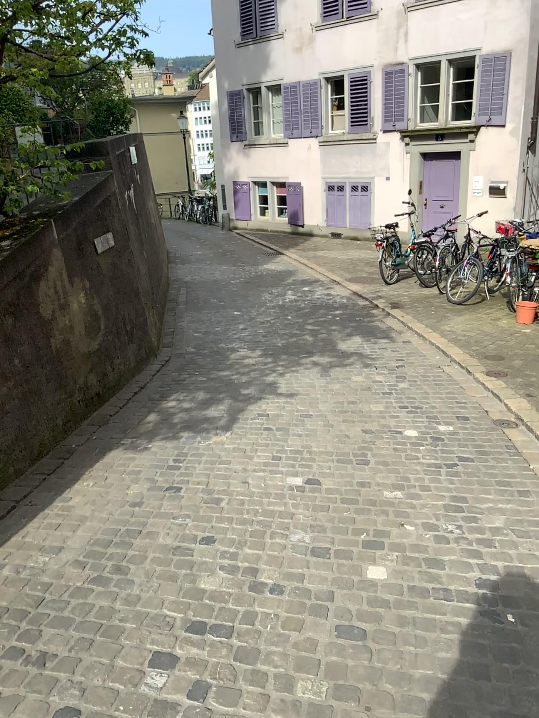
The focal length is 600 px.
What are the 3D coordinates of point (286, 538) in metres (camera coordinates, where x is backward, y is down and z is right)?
(-2.82, 0.88, 0.09)

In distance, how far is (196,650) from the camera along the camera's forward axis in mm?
2084

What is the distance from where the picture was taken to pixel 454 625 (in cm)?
223

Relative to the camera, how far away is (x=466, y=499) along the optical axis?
319cm

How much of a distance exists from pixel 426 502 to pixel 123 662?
1770 millimetres

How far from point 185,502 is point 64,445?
1.17 metres

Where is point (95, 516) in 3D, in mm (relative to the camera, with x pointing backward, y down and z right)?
(-3016, 832, -871)

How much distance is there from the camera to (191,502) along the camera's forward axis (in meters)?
3.17

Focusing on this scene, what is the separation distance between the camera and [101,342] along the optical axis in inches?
191

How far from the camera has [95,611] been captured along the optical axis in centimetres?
228

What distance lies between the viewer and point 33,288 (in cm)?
380

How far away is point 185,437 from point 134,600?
5.78ft

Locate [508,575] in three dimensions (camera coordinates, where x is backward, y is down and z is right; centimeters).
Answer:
(-254, 95, 102)

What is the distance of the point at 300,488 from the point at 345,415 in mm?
1234

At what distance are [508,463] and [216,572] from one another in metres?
2.04

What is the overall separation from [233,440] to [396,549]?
5.12 ft

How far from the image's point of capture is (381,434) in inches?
161

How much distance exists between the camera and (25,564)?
2.59 meters
